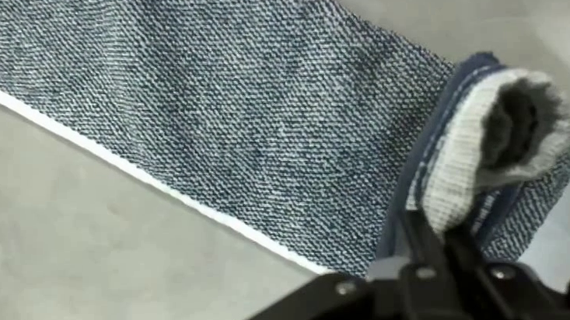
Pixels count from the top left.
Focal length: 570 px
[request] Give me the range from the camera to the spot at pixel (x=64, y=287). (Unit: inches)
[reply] Approx. 16.9 in.
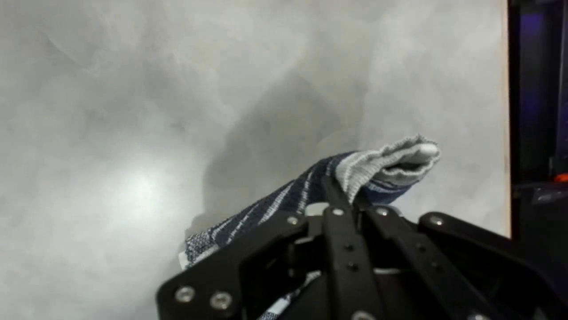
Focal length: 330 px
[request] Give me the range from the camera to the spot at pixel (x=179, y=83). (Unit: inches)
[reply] Approx. 11.4 in.
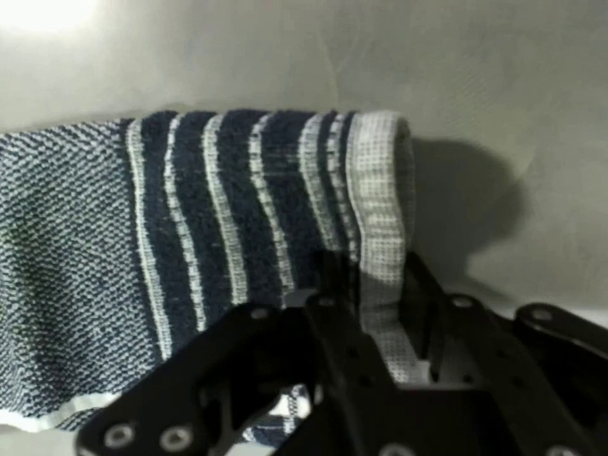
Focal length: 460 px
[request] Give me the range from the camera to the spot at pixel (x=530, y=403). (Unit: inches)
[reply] Approx. 3.2 in.
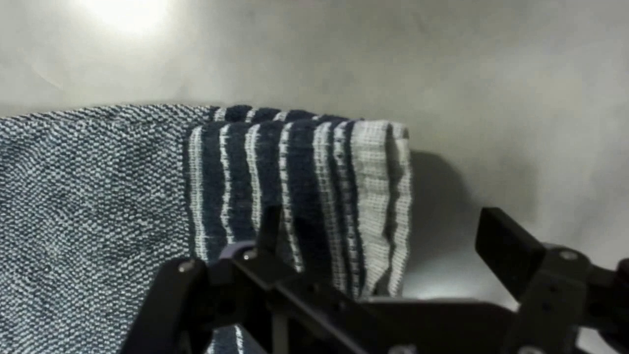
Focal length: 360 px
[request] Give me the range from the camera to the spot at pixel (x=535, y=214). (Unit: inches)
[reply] Approx. 7.4 in.
